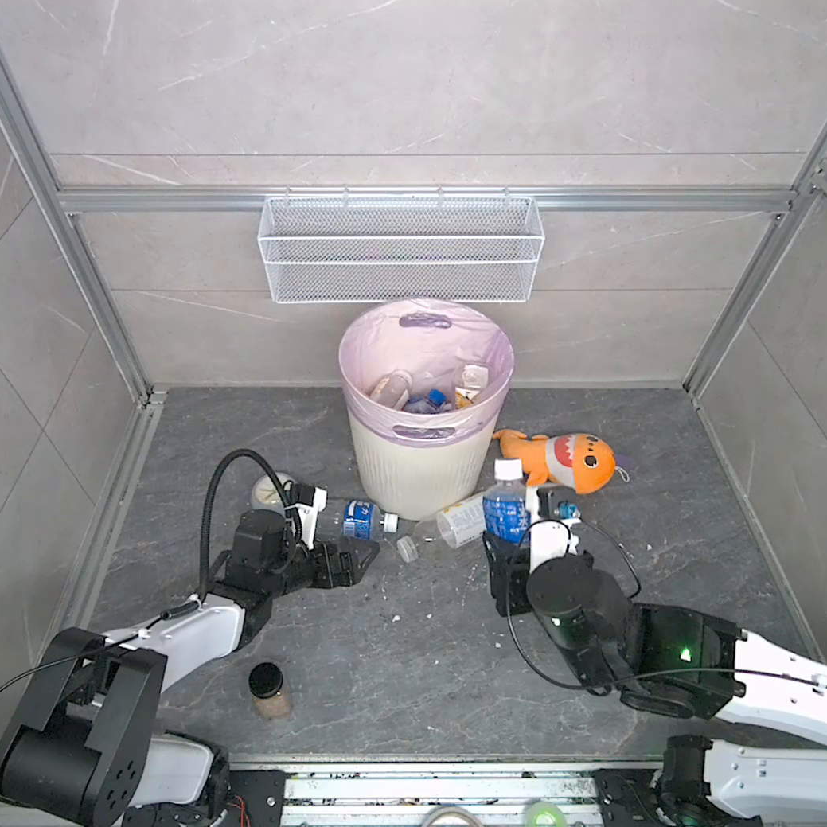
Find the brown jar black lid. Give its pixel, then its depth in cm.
(265, 680), 76.6 cm
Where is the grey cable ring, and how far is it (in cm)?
(451, 809), 73.1 cm
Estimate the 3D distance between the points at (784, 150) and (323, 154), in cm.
70.7
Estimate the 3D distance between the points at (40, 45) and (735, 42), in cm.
93.4
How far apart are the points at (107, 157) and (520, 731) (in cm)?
104.9
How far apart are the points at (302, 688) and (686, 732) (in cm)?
50.5
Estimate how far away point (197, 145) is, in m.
0.878
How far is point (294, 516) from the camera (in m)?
0.789
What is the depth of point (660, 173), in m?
0.917
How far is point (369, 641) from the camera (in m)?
0.890
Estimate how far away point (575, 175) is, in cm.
91.8
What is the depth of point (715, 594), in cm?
93.8
